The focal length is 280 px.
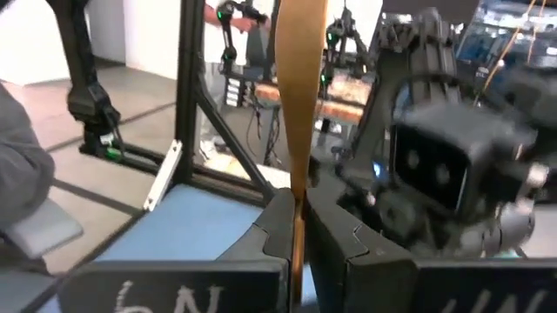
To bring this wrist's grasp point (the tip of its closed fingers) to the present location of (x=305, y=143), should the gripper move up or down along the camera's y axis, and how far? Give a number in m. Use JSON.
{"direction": "up", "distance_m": 0.022}

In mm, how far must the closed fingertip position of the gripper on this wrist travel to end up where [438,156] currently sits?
84

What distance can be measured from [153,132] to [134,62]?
2359mm

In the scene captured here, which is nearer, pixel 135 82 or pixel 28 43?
pixel 28 43

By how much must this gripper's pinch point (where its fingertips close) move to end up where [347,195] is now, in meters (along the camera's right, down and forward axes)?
(0.038, 0.010, 0.084)

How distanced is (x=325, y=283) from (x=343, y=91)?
1795mm

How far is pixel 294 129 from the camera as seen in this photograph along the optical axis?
0.087 meters

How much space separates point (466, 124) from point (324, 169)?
94 mm

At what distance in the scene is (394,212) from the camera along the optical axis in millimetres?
177

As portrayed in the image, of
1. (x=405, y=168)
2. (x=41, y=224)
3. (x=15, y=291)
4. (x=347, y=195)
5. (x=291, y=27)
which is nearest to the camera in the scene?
(x=291, y=27)

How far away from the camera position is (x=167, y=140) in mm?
2666

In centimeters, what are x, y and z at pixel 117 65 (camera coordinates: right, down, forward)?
(-258.6, -143.9, 458.8)

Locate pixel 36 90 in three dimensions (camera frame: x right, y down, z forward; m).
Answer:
(-2.733, -0.718, 3.196)

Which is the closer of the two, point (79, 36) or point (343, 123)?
point (79, 36)

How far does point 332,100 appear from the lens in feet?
5.288

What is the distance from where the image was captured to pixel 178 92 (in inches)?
22.56

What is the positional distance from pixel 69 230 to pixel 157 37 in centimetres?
448.9

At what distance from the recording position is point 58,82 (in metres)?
3.543

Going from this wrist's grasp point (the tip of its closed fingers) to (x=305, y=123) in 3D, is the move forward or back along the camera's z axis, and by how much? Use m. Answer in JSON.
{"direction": "back", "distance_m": 0.024}

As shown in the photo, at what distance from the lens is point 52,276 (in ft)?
1.326

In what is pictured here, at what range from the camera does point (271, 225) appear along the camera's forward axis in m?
0.074

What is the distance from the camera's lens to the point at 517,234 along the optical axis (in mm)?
194

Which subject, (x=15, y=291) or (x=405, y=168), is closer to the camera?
(x=405, y=168)

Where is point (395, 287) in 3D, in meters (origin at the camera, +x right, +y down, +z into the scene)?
(0.018, 0.021, 0.043)

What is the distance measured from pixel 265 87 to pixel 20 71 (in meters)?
3.229

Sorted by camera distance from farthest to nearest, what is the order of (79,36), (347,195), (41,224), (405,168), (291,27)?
1. (79,36)
2. (41,224)
3. (347,195)
4. (405,168)
5. (291,27)

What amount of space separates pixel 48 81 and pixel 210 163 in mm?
3854
